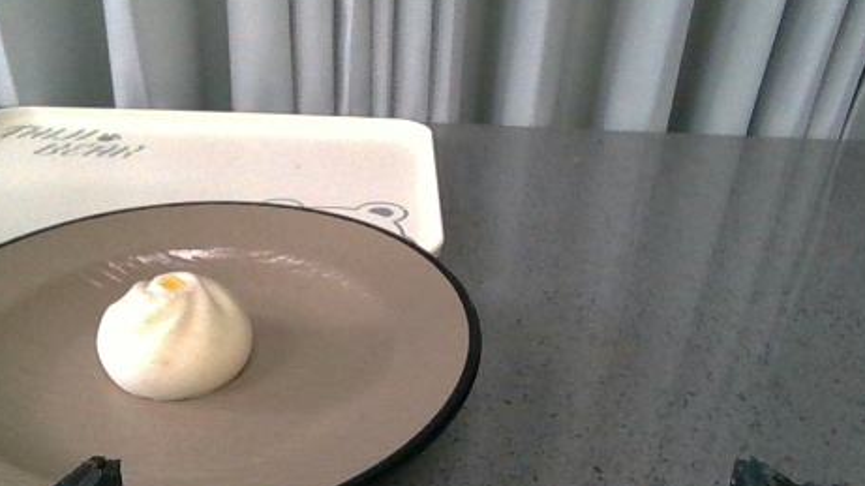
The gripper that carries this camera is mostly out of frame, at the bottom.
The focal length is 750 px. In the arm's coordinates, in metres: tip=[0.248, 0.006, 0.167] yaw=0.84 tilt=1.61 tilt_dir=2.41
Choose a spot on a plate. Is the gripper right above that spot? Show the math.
Plate: at (368, 378)
Going straight down, the gripper lands: below the picture
Gap right in the picture ≈ -0.002 m
Gap up in the picture ≈ 0.164 m
Picture right, in the arm's axes = (cos(yaw), sin(yaw)) = (cos(0.84), sin(0.84)) = (0.667, 0.745)
Picture up, in the arm's axes = (-sin(yaw), cos(yaw)) = (-0.745, 0.667)
Move = gap right × picture right + gap up × picture up = -0.002 × (0.667, 0.745) + 0.164 × (-0.745, 0.667) = (-0.124, 0.108) m
Target = tip + move = (0.248, 0.006) + (-0.124, 0.108) = (0.124, 0.114) m
Distance to move = √((-0.124)² + 0.108²) = 0.164 m
Lined up (within 0.02 m)? 0.164 ≥ 0.02, so no
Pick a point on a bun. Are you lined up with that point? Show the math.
Bun: at (175, 338)
Going straight down, the gripper lands: below the picture
Gap right in the picture ≈ -0.071 m
Gap up in the picture ≈ 0.156 m
Picture right, in the arm's axes = (cos(yaw), sin(yaw)) = (cos(0.84), sin(0.84)) = (0.667, 0.745)
Picture up, in the arm's axes = (-sin(yaw), cos(yaw)) = (-0.745, 0.667)
Move = gap right × picture right + gap up × picture up = -0.071 × (0.667, 0.745) + 0.156 × (-0.745, 0.667) = (-0.164, 0.051) m
Target = tip + move = (0.248, 0.006) + (-0.164, 0.051) = (0.084, 0.057) m
Distance to move = √((-0.164)² + 0.051²) = 0.172 m
Lined up (within 0.02 m)? 0.172 ≥ 0.02, so no
